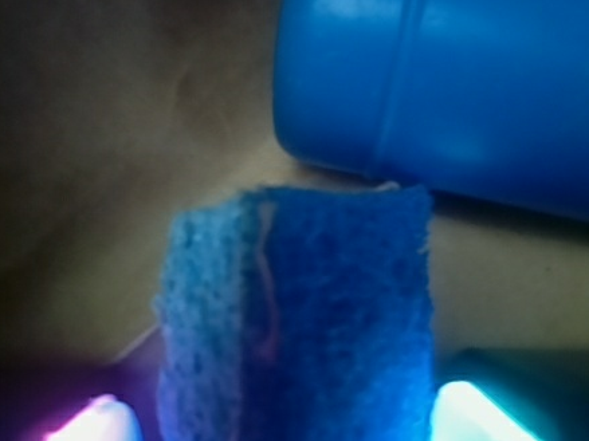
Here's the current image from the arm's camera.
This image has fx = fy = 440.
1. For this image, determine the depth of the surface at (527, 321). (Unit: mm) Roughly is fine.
69 millimeters
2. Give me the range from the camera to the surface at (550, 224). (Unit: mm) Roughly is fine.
70 millimeters
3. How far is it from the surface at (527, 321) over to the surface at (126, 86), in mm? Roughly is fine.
69 millimeters
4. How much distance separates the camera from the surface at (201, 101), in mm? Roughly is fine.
66 millimeters
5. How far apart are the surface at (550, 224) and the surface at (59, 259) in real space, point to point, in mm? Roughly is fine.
76 millimeters
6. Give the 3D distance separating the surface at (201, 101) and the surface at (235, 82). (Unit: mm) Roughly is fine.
6 millimeters
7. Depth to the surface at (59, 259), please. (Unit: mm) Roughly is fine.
63 millimeters
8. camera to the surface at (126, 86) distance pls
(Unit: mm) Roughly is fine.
60 millimeters
